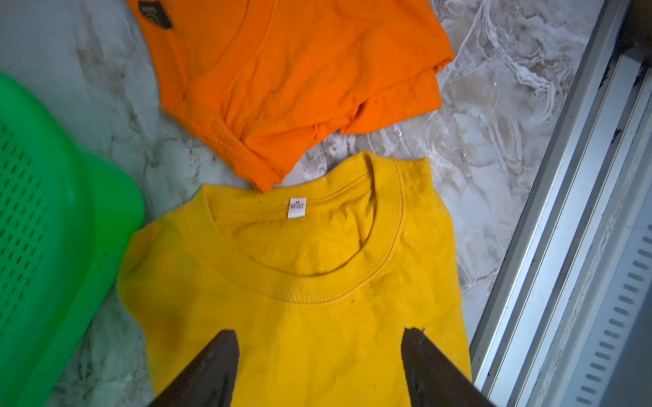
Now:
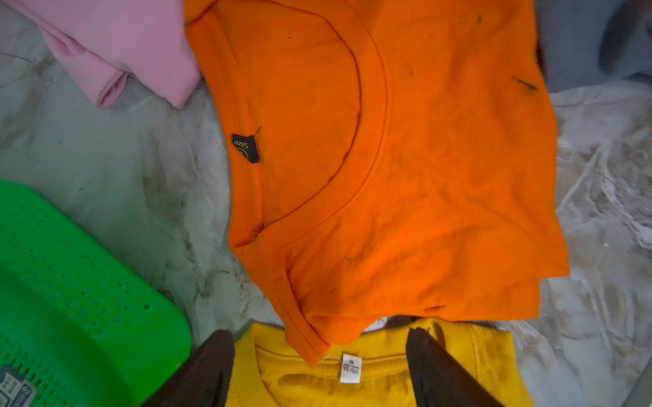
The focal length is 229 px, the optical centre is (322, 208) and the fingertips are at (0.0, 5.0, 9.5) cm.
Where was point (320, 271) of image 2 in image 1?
[251, 109]
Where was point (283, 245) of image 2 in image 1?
[214, 99]
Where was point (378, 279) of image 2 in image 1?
[300, 96]
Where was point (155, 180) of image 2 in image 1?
[91, 52]
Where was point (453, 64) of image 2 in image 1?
out of view
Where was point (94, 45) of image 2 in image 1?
out of view
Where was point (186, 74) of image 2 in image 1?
out of view
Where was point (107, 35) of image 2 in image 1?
out of view
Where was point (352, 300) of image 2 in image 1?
[282, 118]
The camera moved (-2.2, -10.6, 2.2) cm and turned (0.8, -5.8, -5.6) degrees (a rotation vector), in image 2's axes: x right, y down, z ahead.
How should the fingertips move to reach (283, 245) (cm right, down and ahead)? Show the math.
Same point in image 1: (214, 99)
Lens distortion: small
Without the rotation = (214, 99) rotated by (-0.8, 5.8, 5.6) degrees = (252, 99)
Parallax in y = 99 - 245 = -146 px
Pixels from centre = 99 - 208 = -109 px
Depth = (focal length * move down - pixels from centre * move ahead) / parallax = (229 * (-10.6) - (-109) * 2.2) / (-146) = (-2427.4 - (-239.8)) / (-146) = -2187.6 / (-146) = 15.0 cm
Right of the camera = (x - centre x) * depth / focal length = (283 - 322) * 15.0 / 229 = -2.6 cm
Down from the camera = (y - centre y) * depth / focal length = (245 - 208) * 15.0 / 229 = 2.4 cm
Offset = (right, down, depth) - fingertips = (-2.6, 2.4, 15.0) - (0.0, 5.0, 9.5) = (-2.6, -2.6, 5.5) cm
Would the fingertips close on that exact spot? no
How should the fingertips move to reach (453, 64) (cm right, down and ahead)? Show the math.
Same point in image 1: out of view, so can't triangulate
Depth ≈ 13.9 cm
Right of the camera ≈ 8.0 cm
Down from the camera ≈ -8.3 cm
Offset = (right, down, depth) - fingertips = (8.0, -8.3, 13.9) - (0.0, 5.0, 9.5) = (8.0, -13.3, 4.4) cm
Would the fingertips close on that exact spot? no
